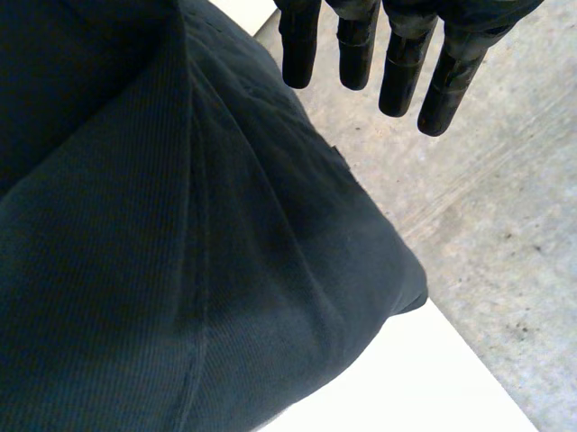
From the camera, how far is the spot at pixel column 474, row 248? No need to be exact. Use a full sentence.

As far as I can tell, the spot at pixel column 474, row 248 is 55 centimetres from the camera.

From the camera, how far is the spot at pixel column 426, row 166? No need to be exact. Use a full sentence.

As far as I can tell, the spot at pixel column 426, row 166 is 60 centimetres from the camera.

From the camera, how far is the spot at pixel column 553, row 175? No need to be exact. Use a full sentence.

As far as I can tell, the spot at pixel column 553, row 175 is 51 centimetres from the camera.

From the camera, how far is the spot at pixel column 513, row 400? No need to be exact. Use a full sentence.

As far as I can tell, the spot at pixel column 513, row 400 is 50 centimetres from the camera.

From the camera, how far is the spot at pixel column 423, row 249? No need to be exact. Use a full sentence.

As far as I can tell, the spot at pixel column 423, row 249 is 59 centimetres from the camera.

